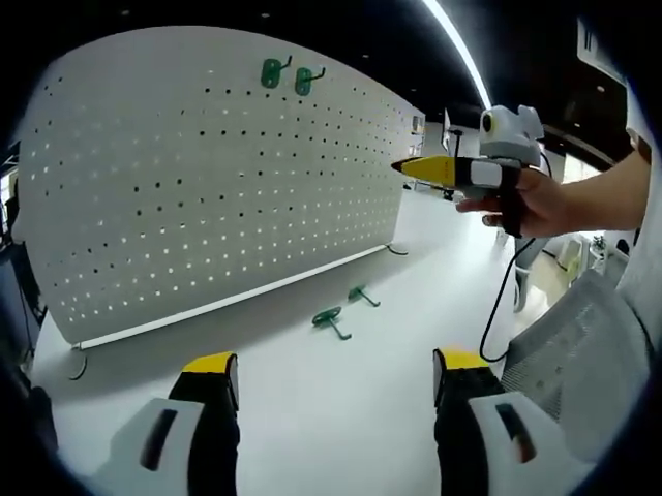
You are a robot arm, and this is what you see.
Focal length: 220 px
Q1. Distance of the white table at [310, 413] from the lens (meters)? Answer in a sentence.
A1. That's 0.164 m.

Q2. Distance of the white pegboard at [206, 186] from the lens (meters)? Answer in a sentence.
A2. That's 0.211 m.

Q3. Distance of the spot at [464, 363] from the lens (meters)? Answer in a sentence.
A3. That's 0.082 m.

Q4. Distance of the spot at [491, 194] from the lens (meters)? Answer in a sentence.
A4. That's 0.187 m.

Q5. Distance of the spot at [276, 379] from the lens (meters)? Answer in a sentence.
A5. That's 0.195 m.

